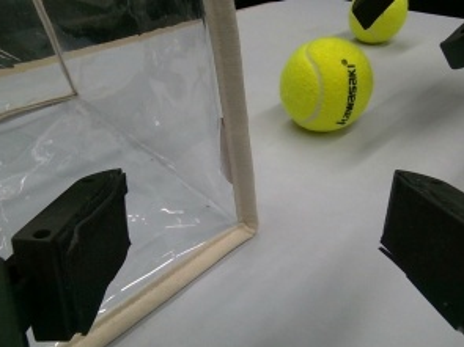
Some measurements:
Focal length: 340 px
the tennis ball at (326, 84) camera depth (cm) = 22.8
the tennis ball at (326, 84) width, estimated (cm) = 6.3
